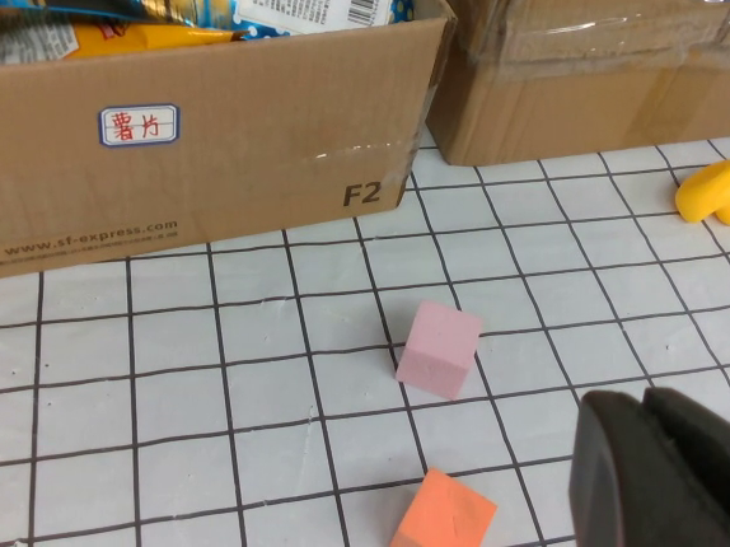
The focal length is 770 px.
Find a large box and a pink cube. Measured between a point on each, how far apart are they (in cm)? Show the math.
Large box: at (599, 43), depth ≈ 45.9 cm
Pink cube: at (440, 346), depth ≈ 39.7 cm
Offset in the image plane ≈ 20.0 cm
Depth offset = 45.9 − 39.7 = 6.2 cm
Straight-line distance = √(offset in the image plane² + depth offset²) = √(20.0² + 6.2²) = 20.9 cm
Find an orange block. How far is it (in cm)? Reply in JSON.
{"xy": [447, 515], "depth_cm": 34.0}
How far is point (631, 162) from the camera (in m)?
0.557
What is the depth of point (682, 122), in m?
0.551
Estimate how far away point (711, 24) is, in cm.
46.7
